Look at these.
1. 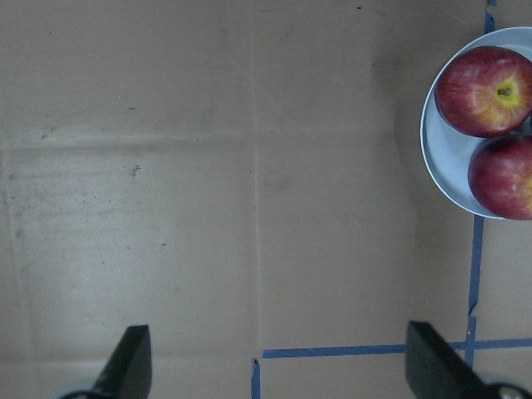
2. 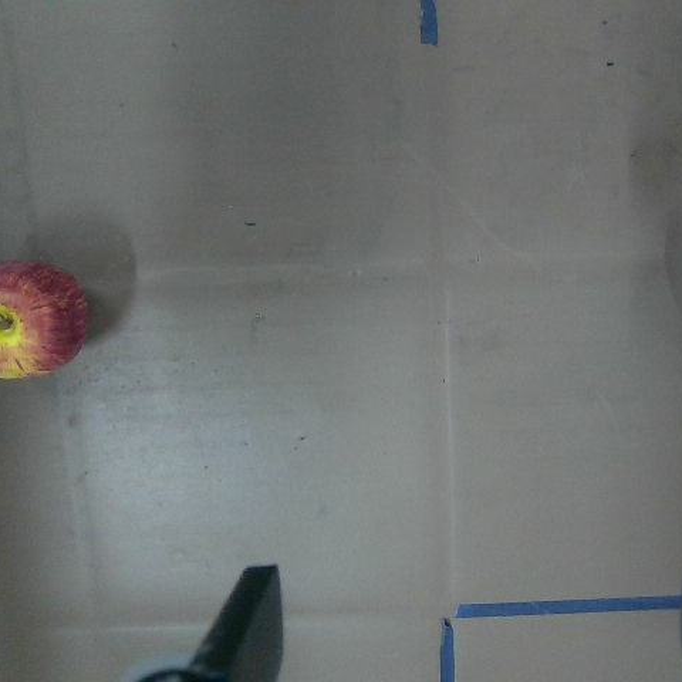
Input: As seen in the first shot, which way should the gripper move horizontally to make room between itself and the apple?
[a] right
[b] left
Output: [b]
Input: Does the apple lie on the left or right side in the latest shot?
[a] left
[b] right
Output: [a]
